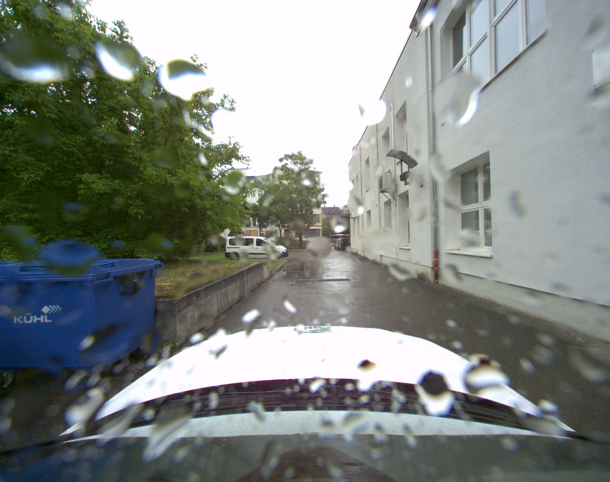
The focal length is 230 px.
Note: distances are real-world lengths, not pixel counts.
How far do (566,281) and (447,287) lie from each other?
3165 mm

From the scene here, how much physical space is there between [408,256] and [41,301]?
9454mm

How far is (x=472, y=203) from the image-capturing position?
6543mm

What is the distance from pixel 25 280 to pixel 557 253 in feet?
22.7

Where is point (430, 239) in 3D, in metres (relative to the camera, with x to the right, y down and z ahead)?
(3.91, -0.02, 7.36)

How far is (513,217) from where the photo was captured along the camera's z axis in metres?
4.40

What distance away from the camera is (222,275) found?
5489 mm

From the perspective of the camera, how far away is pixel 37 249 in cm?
466

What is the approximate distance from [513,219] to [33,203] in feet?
34.2

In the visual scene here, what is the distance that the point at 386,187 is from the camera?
10.1 m

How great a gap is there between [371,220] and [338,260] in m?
3.45

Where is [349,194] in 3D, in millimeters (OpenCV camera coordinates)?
(4101, -4572, 23145)

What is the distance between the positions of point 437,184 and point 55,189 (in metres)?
10.5

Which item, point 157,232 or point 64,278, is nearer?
point 64,278

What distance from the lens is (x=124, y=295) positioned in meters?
2.57

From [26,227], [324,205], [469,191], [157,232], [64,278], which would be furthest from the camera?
[324,205]

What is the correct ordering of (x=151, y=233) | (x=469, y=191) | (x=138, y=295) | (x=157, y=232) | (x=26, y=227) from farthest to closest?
(x=157, y=232) → (x=151, y=233) → (x=469, y=191) → (x=26, y=227) → (x=138, y=295)

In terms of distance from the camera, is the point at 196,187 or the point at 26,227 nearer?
the point at 26,227

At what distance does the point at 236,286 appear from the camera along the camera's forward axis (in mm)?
5606

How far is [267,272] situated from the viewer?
927cm

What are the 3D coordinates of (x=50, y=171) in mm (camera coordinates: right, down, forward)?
(-5319, -1379, 4699)

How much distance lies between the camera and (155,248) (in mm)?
6421

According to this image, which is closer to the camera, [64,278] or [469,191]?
[64,278]
